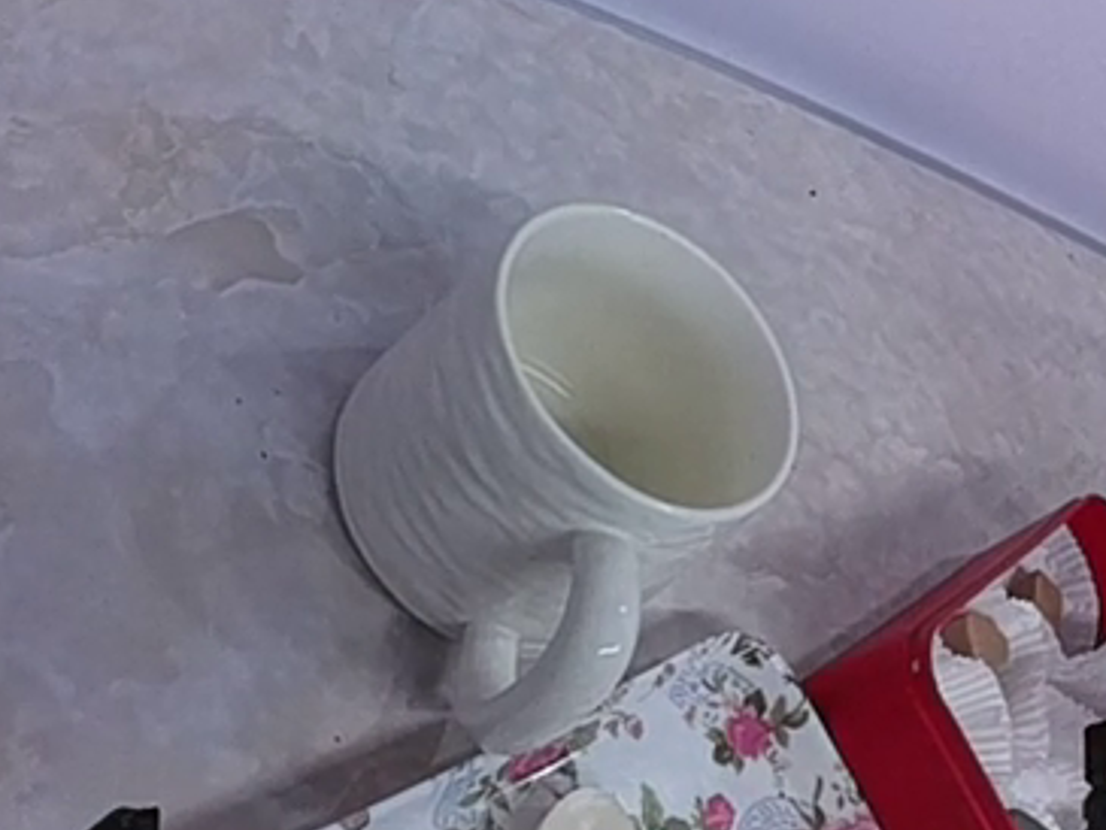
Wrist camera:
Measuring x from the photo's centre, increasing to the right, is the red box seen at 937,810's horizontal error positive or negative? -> positive
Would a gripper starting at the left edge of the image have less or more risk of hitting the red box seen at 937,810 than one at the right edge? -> less
